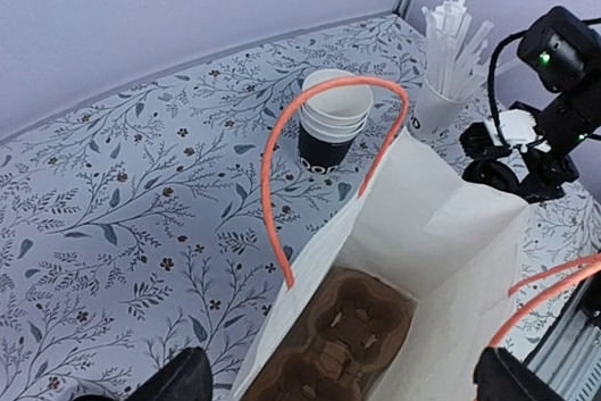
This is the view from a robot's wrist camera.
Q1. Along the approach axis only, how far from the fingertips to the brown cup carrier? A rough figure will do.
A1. ~229 mm.

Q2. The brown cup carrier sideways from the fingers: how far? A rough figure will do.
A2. 6 mm to the right.

